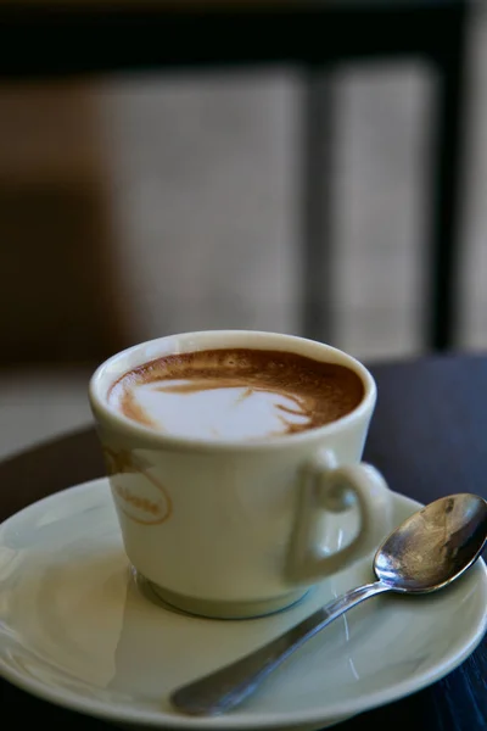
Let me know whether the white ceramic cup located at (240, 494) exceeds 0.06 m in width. yes
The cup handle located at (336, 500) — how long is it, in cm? 4.2 cm
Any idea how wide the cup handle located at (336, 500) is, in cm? 2.9 cm
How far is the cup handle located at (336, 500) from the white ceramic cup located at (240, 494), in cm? 3.0 cm
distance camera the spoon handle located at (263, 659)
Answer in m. 0.435 m
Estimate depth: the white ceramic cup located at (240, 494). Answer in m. 0.445 m
